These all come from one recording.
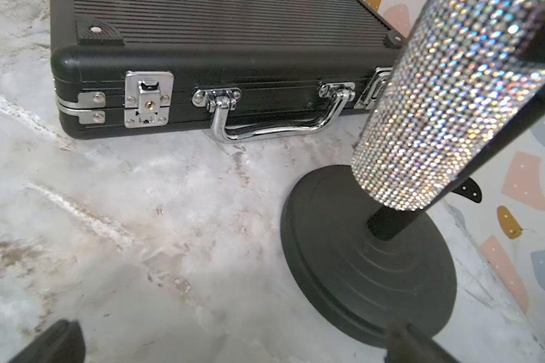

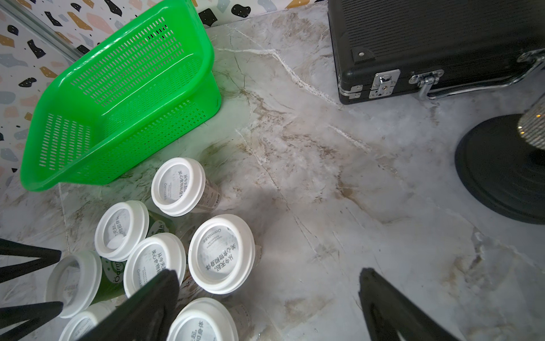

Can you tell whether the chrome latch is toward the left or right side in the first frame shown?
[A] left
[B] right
[A]
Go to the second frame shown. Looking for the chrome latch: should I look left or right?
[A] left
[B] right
[B]
